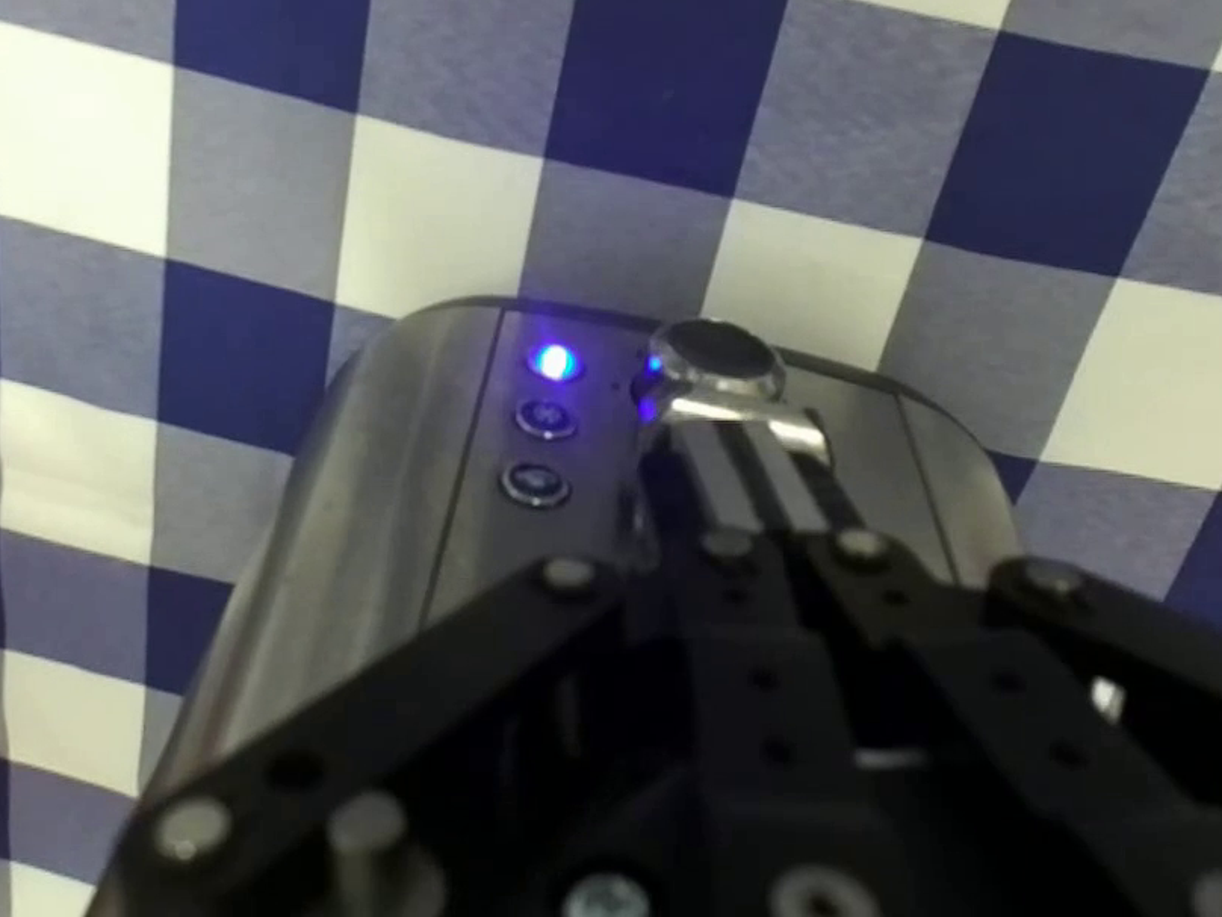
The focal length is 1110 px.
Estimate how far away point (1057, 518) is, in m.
0.254
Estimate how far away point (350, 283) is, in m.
0.252
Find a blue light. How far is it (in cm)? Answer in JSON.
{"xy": [554, 362], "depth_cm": 20.7}
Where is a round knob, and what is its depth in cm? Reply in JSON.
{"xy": [708, 354], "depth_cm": 19.2}
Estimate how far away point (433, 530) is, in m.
0.171
